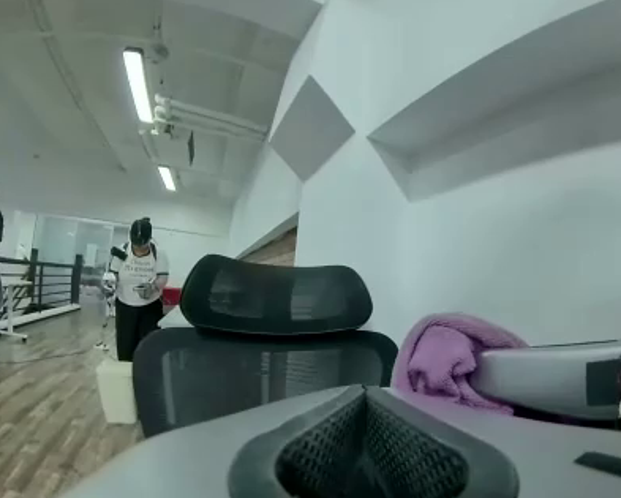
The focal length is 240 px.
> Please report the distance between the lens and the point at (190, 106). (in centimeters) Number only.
252.5
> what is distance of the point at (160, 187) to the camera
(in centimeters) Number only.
480.3
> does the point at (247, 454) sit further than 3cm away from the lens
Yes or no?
yes
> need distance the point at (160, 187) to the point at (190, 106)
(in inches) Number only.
114.4
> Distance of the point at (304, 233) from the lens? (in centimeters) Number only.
92.3
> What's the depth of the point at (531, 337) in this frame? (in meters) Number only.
0.294
